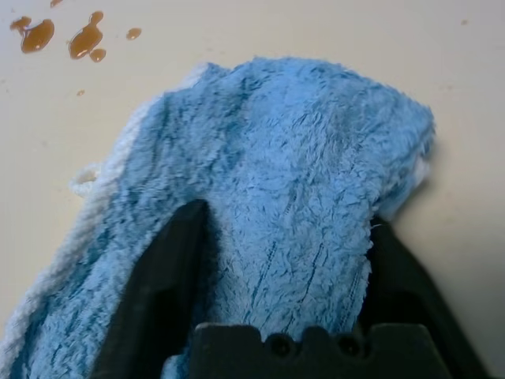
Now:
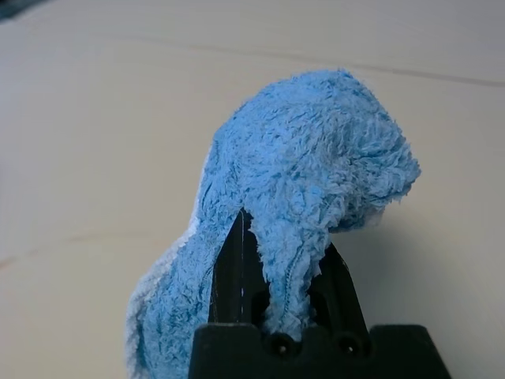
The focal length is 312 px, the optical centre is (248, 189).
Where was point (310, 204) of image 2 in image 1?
moved
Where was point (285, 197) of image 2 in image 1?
moved
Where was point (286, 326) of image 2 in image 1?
moved
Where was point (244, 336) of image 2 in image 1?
on the gripper
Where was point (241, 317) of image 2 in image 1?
on the gripper
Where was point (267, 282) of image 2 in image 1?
moved
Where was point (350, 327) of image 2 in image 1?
on the gripper
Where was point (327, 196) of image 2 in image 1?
moved
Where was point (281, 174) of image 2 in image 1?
moved
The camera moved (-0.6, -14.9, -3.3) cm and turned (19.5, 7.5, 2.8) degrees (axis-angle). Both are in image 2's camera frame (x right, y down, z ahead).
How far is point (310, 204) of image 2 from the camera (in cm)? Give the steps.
Match in image 1: it moved, so can't triangulate
Depth by eye ~ 9.3 cm
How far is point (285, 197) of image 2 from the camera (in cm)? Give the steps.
Match in image 1: it moved, so can't triangulate
Depth by eye ~ 9.6 cm
